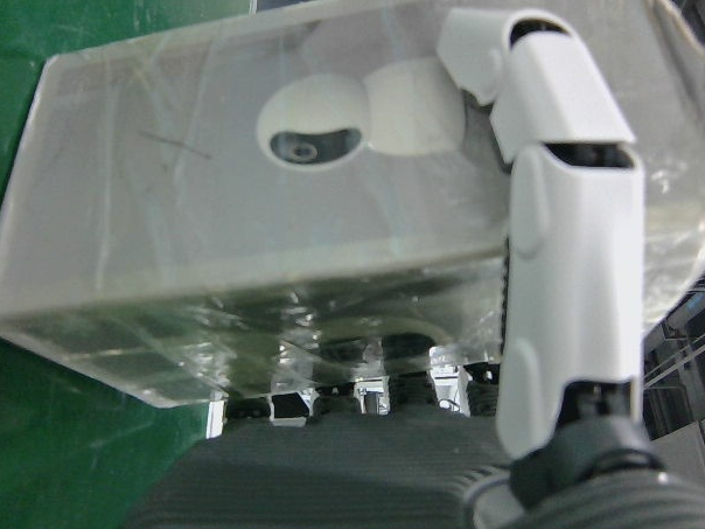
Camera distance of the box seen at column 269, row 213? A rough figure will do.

about 115 mm

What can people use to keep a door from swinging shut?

A doorstop

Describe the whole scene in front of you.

A robotic hand with a white jointed thumb and a dark ribbed palm is at a pale box wrapped in clear, shiny plastic. The box has a picture of a rounded white device with a dark face and a lens on it. A green surface shows at the left.

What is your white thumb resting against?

It is resting against the top face of the plastic-wrapped box.

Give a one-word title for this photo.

Grasp

